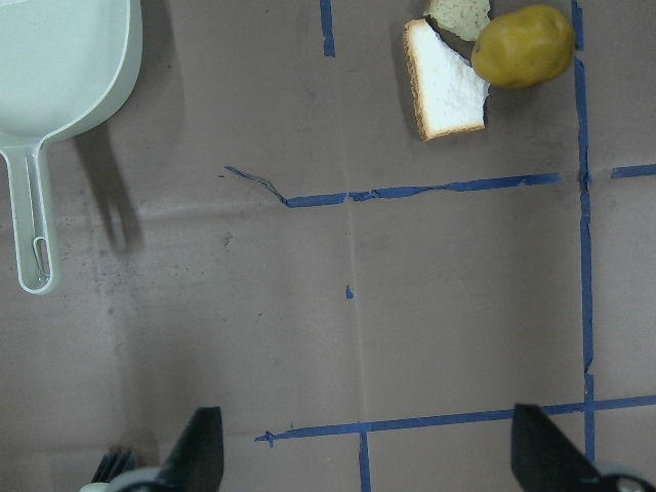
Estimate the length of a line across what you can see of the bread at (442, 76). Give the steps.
Actual size ≈ 5.7 cm
Edge pixels: (411, 82), (472, 71)
Size in pixels = sqrt((472 - 411)^2 + (82 - 71)^2) = 62 px
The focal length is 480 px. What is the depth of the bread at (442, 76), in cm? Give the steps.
Distance = focal length * actual size / size in pixels = 480 * 5.7 / 62 = 44.1 cm
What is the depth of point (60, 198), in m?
0.469
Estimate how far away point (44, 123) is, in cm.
45.8
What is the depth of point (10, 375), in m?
0.489
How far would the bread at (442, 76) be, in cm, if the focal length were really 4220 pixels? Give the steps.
Distance = focal length * actual size / size in pixels = 4220 * 5.7 / 62 = 388.0 cm
